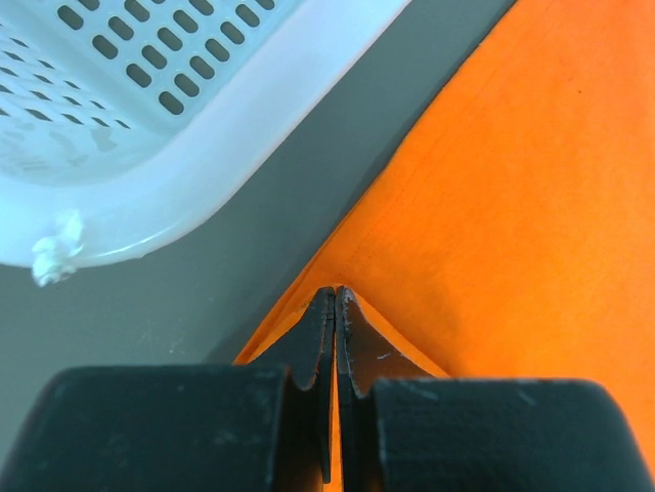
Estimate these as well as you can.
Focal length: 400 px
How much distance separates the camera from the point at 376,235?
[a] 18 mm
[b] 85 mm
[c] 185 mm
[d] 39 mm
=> [c]
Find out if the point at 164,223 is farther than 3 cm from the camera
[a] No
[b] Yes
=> [b]
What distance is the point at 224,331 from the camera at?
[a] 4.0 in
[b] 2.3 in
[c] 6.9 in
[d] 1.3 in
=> [c]
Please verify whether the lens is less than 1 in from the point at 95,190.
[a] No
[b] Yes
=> [a]
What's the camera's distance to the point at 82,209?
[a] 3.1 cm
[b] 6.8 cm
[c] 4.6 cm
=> [b]
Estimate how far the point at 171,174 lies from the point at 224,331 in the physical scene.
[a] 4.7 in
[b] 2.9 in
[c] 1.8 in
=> [a]
